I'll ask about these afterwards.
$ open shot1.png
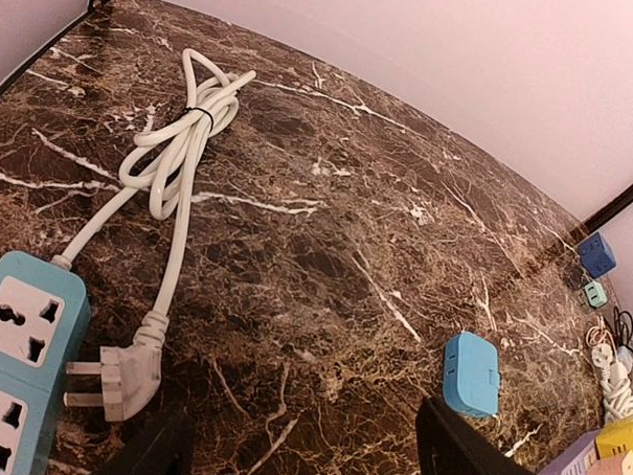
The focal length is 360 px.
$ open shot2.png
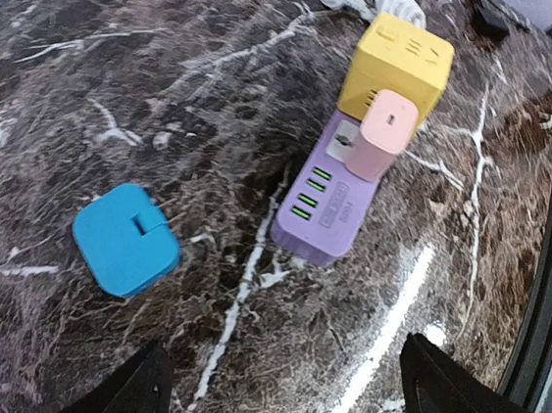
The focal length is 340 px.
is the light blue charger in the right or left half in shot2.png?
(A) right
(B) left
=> B
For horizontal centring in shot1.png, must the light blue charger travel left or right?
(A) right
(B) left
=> B
